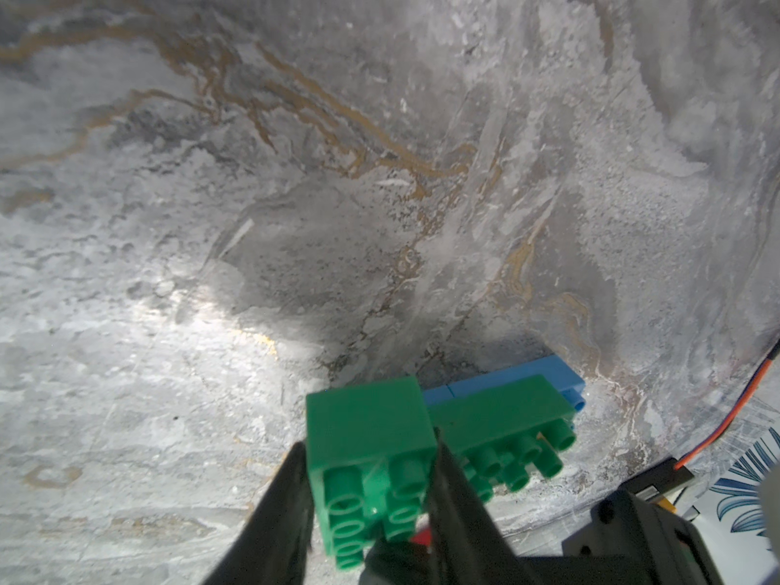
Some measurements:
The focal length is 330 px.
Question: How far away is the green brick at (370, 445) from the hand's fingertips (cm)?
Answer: 1.3 centimeters

